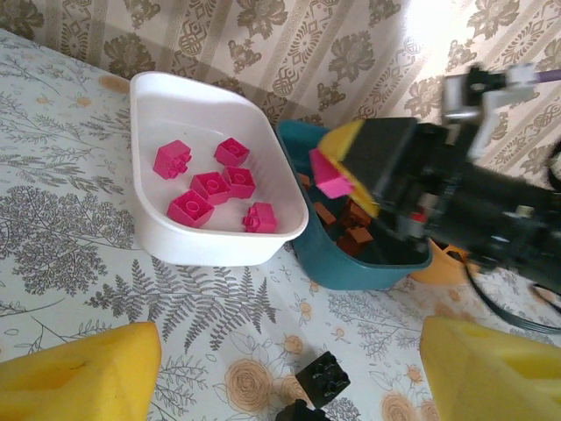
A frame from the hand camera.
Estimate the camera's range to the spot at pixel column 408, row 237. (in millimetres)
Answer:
around 250 mm
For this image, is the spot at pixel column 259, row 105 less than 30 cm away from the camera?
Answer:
no
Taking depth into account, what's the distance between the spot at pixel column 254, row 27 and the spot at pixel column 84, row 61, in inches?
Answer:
around 9.6 in
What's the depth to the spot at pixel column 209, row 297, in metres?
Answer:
around 0.302 m
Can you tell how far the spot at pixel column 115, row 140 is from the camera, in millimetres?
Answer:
around 382 mm
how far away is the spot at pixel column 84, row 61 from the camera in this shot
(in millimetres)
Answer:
around 474 mm
